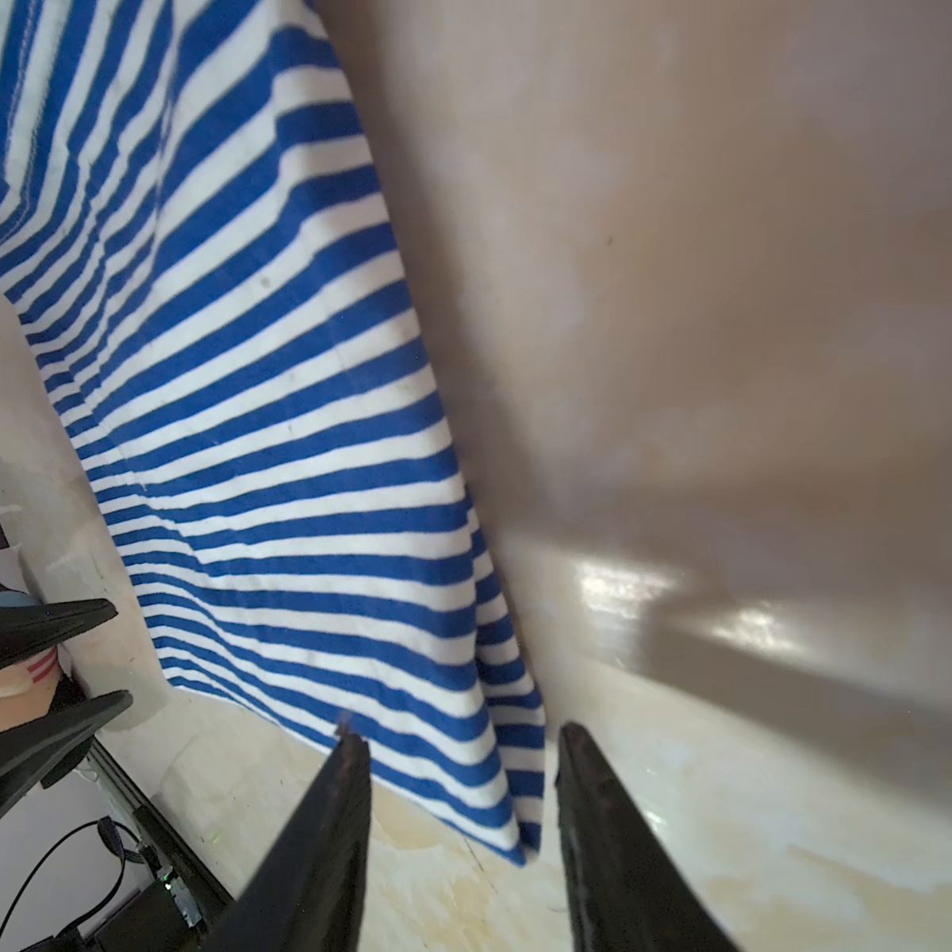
Is the striped cloth seen at x=173, y=213 sitting left or right of the fingertips?
(1) left (2) right
1

How much approach distance remains between the fingertips and the striped cloth seen at x=173, y=213?
(1) 10 cm (2) 5 cm
2

Give the up/down error between the gripper's forward axis and the striped cloth seen at x=173, y=213, measured in the wrist camera view.
(1) down by 8 cm (2) up by 8 cm
2

